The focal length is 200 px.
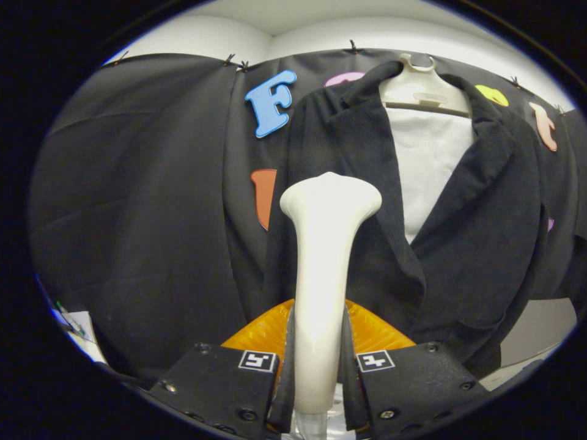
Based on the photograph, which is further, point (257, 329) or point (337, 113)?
point (337, 113)

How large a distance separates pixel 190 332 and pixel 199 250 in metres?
0.489

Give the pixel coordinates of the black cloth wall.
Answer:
[139, 201]

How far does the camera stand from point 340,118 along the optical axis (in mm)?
211

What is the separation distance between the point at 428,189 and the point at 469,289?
0.160 metres

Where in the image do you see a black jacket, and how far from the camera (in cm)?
(463, 226), 16.2 cm

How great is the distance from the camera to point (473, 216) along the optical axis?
15.3 cm

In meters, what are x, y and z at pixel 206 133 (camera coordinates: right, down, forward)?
(-0.389, -0.423, 0.713)

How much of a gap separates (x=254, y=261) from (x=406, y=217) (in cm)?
72.1

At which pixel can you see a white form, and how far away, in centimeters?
(429, 165), 18.4 centimeters

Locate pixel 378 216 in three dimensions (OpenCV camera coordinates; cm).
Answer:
(9.2, -0.5, 20.1)

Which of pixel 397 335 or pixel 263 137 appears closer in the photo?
pixel 397 335

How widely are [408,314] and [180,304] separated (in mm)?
861

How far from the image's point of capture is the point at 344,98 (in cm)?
20.2

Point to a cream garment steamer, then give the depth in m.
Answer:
(325, 256), 0.124 m

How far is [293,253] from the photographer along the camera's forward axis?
0.977 ft

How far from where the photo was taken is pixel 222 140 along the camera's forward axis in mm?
783

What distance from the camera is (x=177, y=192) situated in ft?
2.176

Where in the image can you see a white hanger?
(423, 85)

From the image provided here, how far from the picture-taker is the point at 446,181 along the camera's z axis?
17.1 cm

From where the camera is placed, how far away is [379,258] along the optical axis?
0.213 m
